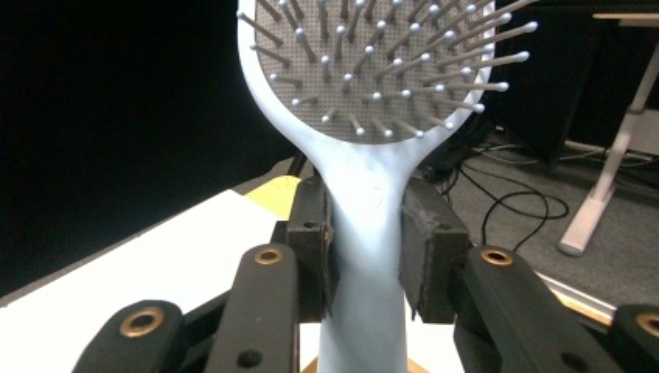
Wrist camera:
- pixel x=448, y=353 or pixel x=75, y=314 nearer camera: Pixel x=448, y=353.
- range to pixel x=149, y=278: 0.328 m.
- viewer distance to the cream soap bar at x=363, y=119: Cream soap bar not found.
